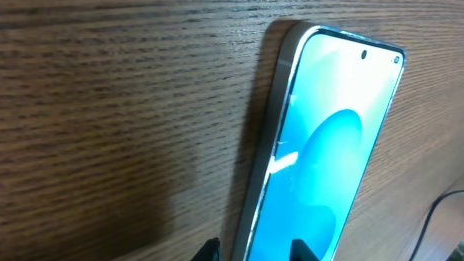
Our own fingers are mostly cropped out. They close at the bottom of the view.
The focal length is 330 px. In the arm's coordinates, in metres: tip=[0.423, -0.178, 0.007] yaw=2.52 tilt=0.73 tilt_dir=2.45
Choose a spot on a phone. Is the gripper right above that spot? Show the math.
Phone: at (338, 68)
Going straight down, the gripper lands at: (215, 218)
Offset right in the picture ≈ 0.046 m
Offset up in the picture ≈ 0.044 m
Picture right, in the arm's axes = (cos(yaw), sin(yaw)) = (cos(2.52), sin(2.52)) = (-0.813, 0.582)
Picture up, in the arm's axes = (-sin(yaw), cos(yaw)) = (-0.582, -0.813)
Move = offset right × picture right + offset up × picture up = 0.046 × (-0.813, 0.582) + 0.044 × (-0.582, -0.813) = (-0.063, -0.009) m
Goal = tip + move = (0.423, -0.178) + (-0.063, -0.009) = (0.360, -0.187) m
Length of the move = √((-0.063)² + (-0.009)²) = 0.064 m
Lined up (within 0.02 m)? 0.064 ≥ 0.02, so no
